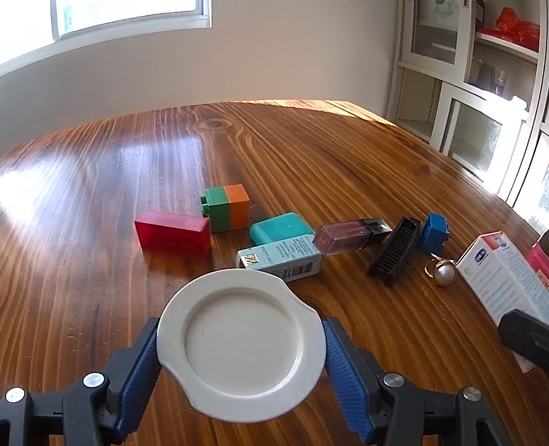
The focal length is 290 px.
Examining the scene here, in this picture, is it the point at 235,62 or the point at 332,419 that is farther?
the point at 235,62

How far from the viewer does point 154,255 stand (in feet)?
0.780

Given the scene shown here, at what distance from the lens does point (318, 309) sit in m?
0.206

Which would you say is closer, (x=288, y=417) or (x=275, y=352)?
(x=275, y=352)

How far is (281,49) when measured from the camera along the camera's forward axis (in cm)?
112.8

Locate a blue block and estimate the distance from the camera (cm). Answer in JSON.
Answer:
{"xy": [434, 231], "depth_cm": 25.3}

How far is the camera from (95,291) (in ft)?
0.648

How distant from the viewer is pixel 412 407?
0.061m

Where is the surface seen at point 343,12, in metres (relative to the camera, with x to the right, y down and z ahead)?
(0.359, -1.007, 1.090)

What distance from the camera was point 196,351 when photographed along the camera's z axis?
0.324ft

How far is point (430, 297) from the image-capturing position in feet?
0.726

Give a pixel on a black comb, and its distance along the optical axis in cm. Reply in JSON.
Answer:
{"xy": [394, 250], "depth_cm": 24.6}

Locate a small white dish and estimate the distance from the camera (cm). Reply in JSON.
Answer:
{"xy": [242, 347], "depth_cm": 10.3}

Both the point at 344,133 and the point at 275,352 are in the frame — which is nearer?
the point at 275,352

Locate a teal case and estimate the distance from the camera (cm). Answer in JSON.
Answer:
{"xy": [281, 226], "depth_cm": 25.4}

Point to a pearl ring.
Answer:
[443,272]

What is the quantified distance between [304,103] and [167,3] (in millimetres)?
852

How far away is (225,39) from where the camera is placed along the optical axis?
1027mm

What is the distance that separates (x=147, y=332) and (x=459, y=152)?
4.769 feet

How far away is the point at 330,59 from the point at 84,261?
1373 mm

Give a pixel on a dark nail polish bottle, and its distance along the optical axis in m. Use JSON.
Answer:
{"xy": [348, 234], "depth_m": 0.226}

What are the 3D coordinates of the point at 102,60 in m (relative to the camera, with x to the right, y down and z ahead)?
(-0.665, -0.684, 0.888)

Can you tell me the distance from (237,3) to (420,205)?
1.129 m
